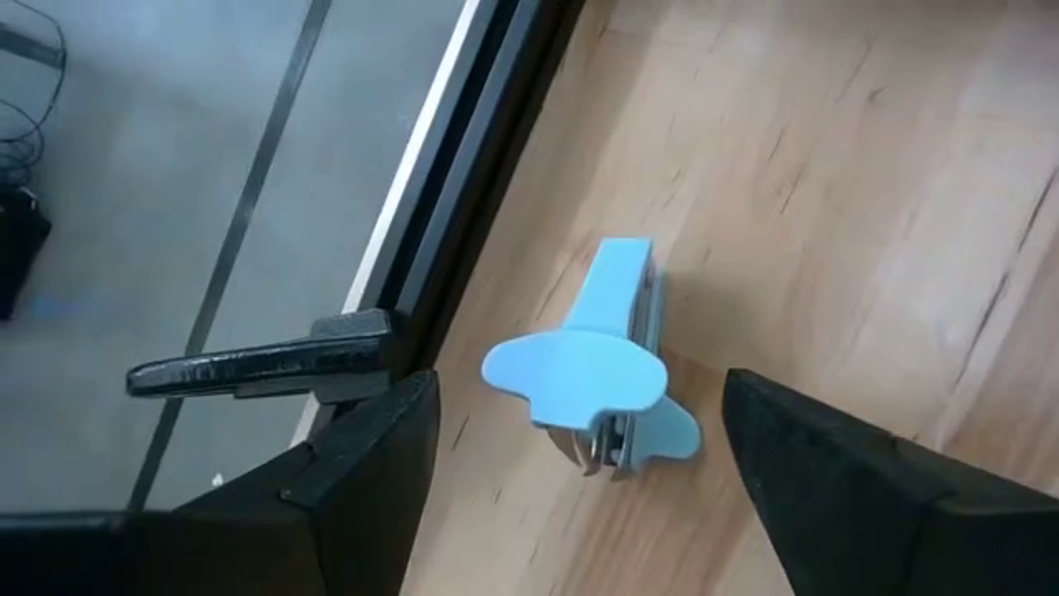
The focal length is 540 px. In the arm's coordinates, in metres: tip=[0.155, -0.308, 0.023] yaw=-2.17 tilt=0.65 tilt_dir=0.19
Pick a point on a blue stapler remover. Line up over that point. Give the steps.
Blue stapler remover: at (598, 373)
Going straight down, the gripper lands at: (593, 389)
Gap right in the image ~ 0.005 m
Gap up in the image ~ 0.003 m
Image right, in the arm's axes = (cos(yaw), sin(yaw)) = (cos(-2.17), sin(-2.17)) = (-0.564, -0.826)
Image up, in the arm's axes = (-sin(yaw), cos(yaw)) = (0.826, -0.564)
Move = gap right * image right + gap up * image up = 0.005 * (-0.564, -0.826) + 0.003 * (0.826, -0.564) = (0.000, -0.006) m
New position = tip + move = (0.155, -0.308) + (0.000, -0.006) = (0.155, -0.314) m
Distance to move = sqrt(0.000**2 + (-0.006)**2) = 0.006 m
Lined up to begin with (within 0.02 m)? 0.006 < 0.02, so yes
